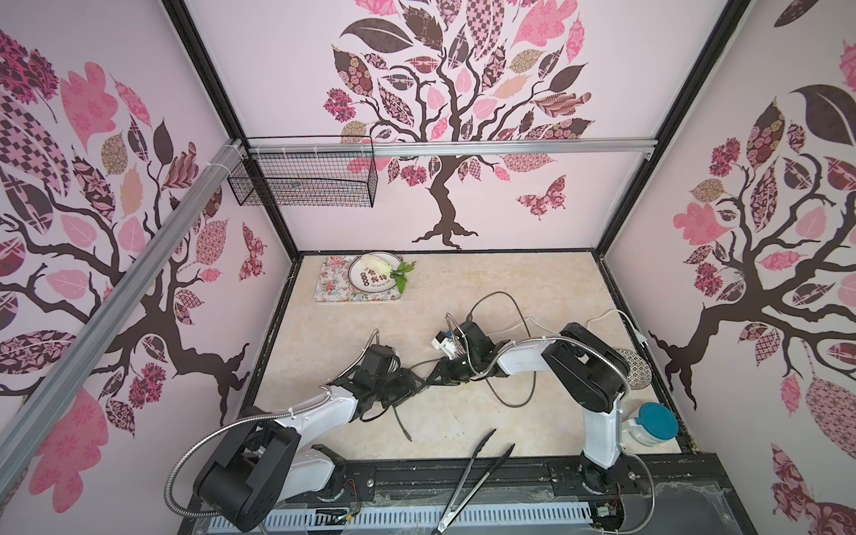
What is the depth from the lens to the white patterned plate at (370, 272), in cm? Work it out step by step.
Actual size ≈ 16.1 cm
Opposite edges: (347, 272), (392, 272)
Size in the image = 392 − 347 = 45 px
Focal length ≈ 320 px
Depth = focal length × actual size / size in the image = 320 × 16.1 / 45 = 114.5 cm
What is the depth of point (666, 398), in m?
0.934
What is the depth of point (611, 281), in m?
1.211
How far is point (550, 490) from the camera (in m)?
0.741
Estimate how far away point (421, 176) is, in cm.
104.7
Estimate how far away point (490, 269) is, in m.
1.188
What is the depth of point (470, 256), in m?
1.220
